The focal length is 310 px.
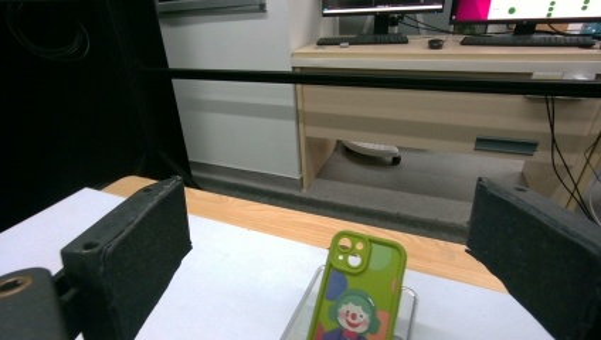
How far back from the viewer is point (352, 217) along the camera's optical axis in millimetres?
1539

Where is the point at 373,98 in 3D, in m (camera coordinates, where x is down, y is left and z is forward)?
(-0.318, -0.330, 1.377)

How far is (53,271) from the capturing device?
17.28 inches

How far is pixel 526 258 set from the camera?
0.075 meters

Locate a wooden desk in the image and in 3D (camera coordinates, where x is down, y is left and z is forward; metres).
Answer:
(433, 115), at (-0.231, -0.569, 1.310)

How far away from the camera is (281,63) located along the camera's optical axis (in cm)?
143.0

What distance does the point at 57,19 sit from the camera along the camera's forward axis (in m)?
1.236

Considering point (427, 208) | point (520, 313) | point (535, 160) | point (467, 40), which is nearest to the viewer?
point (520, 313)

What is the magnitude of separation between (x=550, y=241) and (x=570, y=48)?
1455 millimetres

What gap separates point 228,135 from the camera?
1.778 m

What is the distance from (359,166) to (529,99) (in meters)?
0.990

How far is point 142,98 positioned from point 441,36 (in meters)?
1.509

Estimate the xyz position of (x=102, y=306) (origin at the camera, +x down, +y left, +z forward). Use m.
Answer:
(0.025, 0.037, 0.057)

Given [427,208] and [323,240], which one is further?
[427,208]

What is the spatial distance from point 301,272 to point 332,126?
117.9 centimetres

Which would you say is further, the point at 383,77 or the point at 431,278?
the point at 383,77

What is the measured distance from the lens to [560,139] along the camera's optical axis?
1161 millimetres

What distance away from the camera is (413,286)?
0.382m
